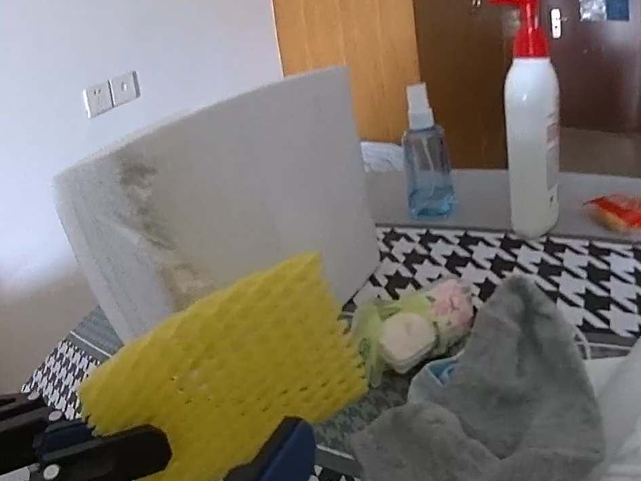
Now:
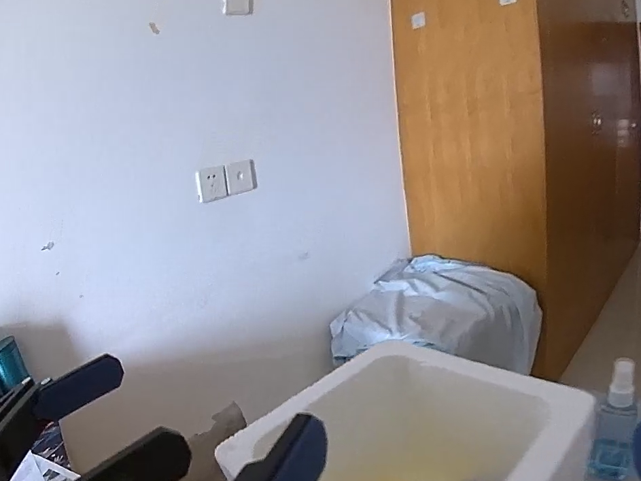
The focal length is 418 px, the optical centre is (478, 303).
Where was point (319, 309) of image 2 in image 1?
hidden
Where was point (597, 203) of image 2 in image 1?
[482, 79]
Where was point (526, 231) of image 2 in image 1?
[402, 101]
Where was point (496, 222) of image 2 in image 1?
[373, 96]
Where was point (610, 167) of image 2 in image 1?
[495, 47]
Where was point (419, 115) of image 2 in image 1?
[294, 11]
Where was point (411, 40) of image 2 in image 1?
out of view
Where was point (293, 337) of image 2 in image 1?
hidden
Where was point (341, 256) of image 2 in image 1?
hidden
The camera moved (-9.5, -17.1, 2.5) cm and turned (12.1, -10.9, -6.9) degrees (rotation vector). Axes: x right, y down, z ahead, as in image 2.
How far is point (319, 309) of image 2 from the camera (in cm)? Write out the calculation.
Same point in image 1: hidden, so can't triangulate
Depth by eye ~ 131.1 cm
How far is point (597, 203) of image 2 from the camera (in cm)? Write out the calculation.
Same point in image 1: (482, 79)
Lens distortion: too large to triangulate
Depth by eye ~ 198.3 cm
